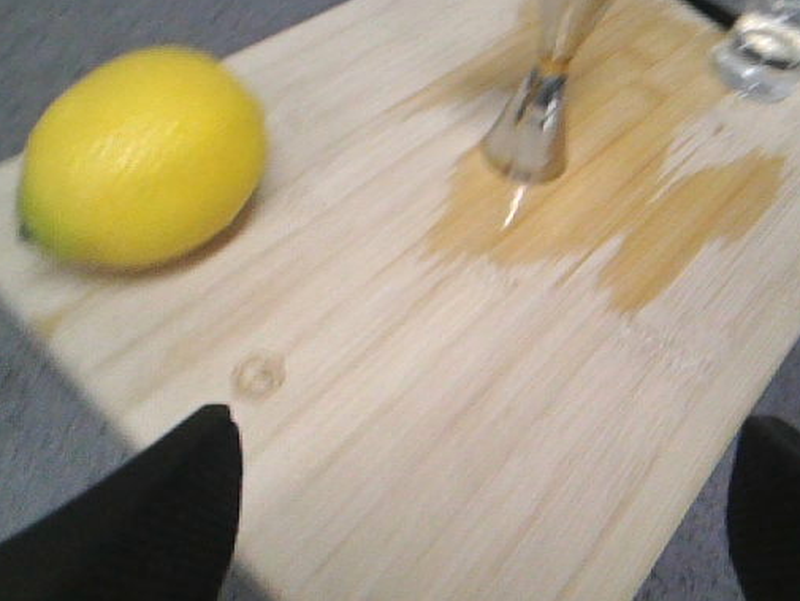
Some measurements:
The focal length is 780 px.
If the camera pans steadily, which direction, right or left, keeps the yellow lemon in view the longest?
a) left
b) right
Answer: a
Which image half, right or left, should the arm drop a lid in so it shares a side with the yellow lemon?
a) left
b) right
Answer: a
